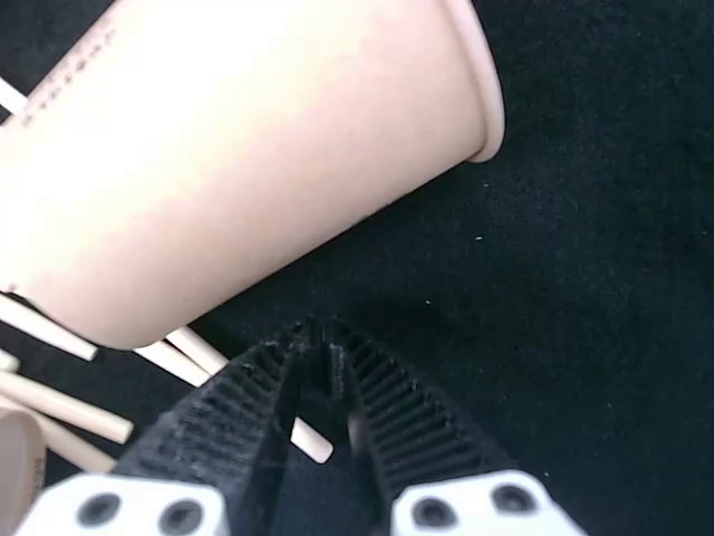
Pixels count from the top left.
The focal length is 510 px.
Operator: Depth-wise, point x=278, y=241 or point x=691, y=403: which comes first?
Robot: point x=278, y=241
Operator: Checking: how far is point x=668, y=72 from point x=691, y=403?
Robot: ~9.6 cm
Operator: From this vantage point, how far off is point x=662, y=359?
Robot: ~14.6 cm
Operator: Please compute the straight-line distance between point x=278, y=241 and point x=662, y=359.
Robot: ~11.5 cm
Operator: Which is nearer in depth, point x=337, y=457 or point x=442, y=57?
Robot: point x=442, y=57
